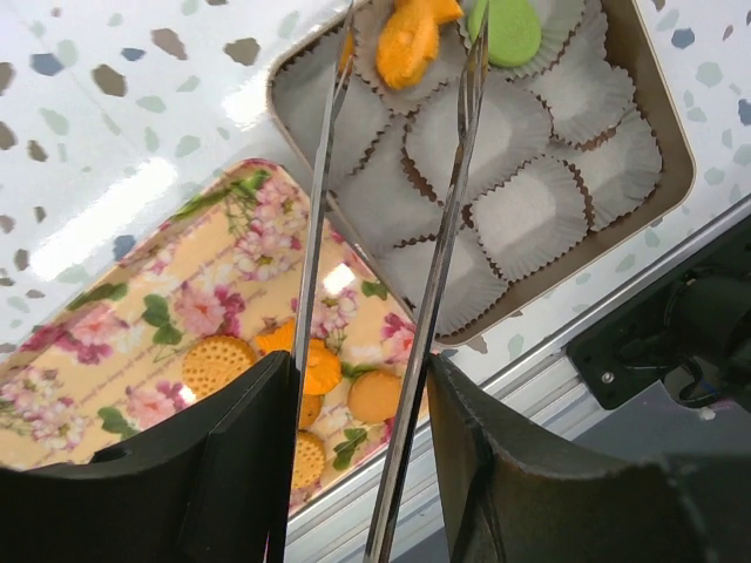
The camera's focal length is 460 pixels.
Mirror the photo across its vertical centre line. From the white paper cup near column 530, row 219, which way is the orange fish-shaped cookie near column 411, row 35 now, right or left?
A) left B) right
B) right

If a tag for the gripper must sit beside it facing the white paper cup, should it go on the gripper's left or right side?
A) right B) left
A) right

